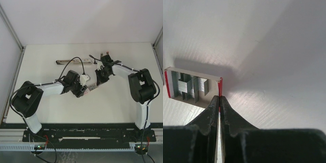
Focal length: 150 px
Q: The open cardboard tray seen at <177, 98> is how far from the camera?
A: 0.161 metres
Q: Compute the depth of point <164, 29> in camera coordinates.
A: 0.142 metres
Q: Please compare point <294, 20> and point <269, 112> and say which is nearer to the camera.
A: point <294, 20>
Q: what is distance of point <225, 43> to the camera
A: 0.133 metres
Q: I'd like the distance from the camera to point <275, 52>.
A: 0.127 metres
